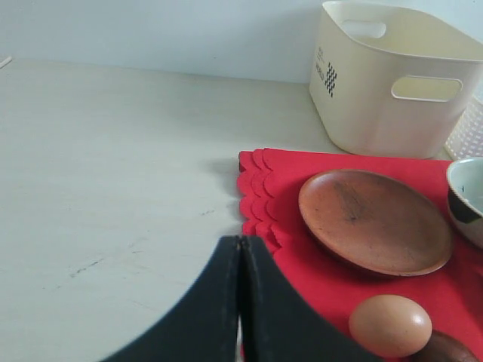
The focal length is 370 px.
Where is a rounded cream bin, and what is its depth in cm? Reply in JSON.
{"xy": [396, 73], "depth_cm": 40.7}
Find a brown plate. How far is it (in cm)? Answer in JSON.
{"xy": [370, 218], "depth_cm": 37.7}
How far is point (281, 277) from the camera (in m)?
0.09
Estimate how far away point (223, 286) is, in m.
0.09
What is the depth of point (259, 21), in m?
0.60
